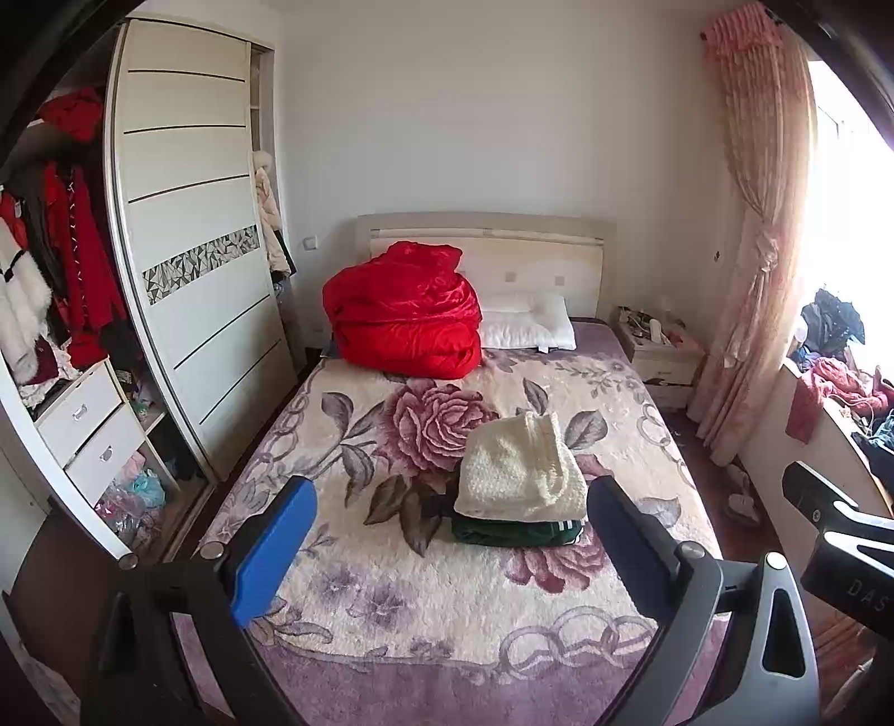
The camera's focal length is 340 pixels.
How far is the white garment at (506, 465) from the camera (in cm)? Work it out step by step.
Real size ≈ 27.5 cm
Edge pixels: (461, 464), (579, 468)
Size in the image = √((579 - 461)² + (468 - 464)²) = 118 px
Depth = focal length × real size / size in the image = 340 × 27.5 / 118 = 79.2 cm
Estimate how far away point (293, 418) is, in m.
1.188
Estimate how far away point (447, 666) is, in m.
0.519
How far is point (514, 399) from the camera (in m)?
1.309
